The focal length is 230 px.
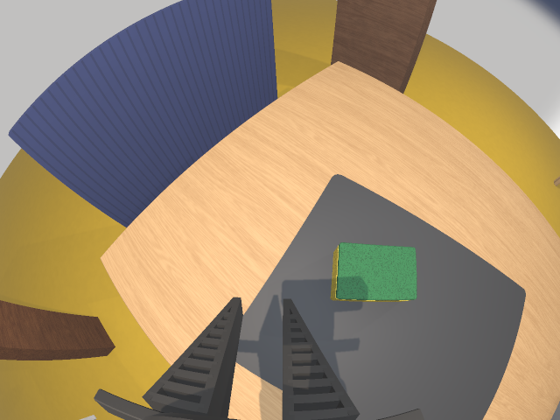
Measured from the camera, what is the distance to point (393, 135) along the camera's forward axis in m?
0.346

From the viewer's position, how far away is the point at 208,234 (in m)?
0.287

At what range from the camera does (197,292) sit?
25.6cm

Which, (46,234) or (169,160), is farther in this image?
(46,234)

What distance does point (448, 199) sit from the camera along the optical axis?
29.3cm

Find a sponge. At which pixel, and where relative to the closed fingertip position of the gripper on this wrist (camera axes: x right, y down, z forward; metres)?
(374,273), offset (0.106, 0.014, 0.105)

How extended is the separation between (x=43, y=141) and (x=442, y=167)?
701 mm

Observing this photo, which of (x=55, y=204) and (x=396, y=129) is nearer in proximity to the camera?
(x=396, y=129)

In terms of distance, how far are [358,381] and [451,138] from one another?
0.435m

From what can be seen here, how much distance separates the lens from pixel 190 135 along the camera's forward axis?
555 mm

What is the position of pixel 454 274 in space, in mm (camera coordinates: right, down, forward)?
(239, 88, 245)

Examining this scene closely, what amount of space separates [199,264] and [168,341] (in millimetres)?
109

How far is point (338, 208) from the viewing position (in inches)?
11.54

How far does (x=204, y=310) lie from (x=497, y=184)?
21.04 inches

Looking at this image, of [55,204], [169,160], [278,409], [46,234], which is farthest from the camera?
[55,204]

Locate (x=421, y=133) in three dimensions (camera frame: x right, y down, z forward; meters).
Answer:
(0.255, -0.138, 0.349)

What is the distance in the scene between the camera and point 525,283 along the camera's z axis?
0.723 feet

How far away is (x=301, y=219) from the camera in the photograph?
11.44 inches
